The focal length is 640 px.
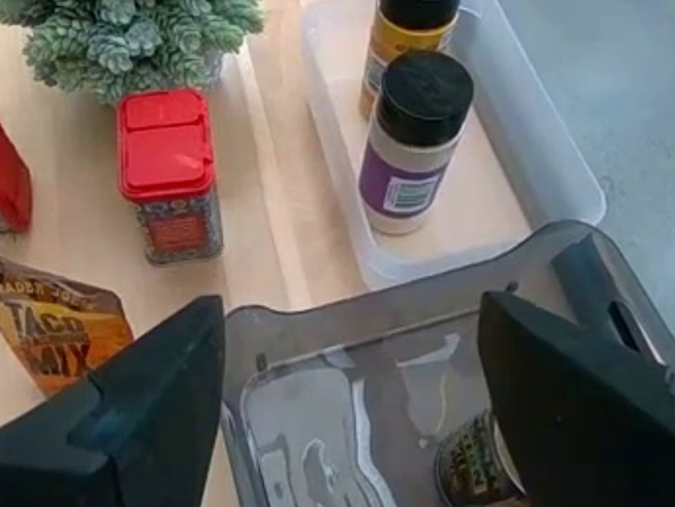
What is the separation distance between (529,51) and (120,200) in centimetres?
148.3

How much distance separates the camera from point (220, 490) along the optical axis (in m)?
0.319

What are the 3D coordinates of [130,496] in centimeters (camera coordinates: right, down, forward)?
(-2.1, 2.4, 6.4)

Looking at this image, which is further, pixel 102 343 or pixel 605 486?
pixel 102 343

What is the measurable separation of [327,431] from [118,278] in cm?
14.8

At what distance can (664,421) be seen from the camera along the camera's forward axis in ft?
0.216

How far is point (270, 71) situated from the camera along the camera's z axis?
44.7cm

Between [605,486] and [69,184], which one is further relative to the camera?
[69,184]

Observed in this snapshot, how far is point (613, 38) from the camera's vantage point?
1.686m

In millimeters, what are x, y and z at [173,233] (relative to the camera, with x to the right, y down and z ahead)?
(-90, -11, 338)

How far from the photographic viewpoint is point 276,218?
1.287 feet

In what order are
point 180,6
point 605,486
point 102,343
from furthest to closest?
1. point 180,6
2. point 102,343
3. point 605,486

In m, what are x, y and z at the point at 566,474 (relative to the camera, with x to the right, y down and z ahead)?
(0.028, 0.027, 0.082)

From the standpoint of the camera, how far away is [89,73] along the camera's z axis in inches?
13.24

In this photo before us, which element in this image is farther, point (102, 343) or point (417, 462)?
point (417, 462)

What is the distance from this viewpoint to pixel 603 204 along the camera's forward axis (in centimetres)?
33.5

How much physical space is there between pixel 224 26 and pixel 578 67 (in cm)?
148.4

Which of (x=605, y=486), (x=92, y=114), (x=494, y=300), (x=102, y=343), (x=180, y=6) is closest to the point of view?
(x=605, y=486)

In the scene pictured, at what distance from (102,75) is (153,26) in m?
0.040

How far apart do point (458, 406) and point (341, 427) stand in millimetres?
63

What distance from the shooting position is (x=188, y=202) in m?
0.314

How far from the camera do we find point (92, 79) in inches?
13.20

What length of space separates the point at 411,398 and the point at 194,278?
0.457 ft
